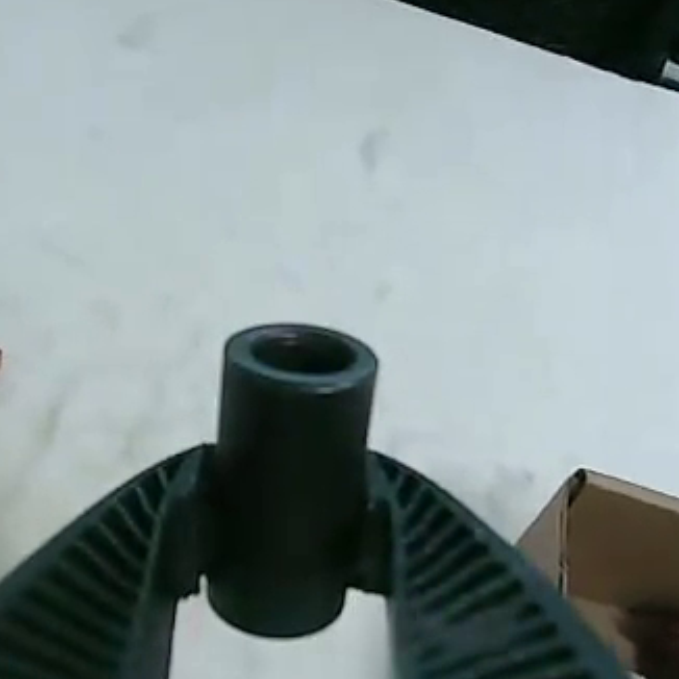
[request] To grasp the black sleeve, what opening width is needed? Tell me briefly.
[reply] The black sleeve is roughly 0.8 inches across.
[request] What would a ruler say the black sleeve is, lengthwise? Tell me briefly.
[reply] The span of the black sleeve along its longest direction is 1.7 inches.
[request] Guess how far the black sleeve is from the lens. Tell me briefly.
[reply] The estimated depth of the black sleeve from the camera is 4.7 inches.
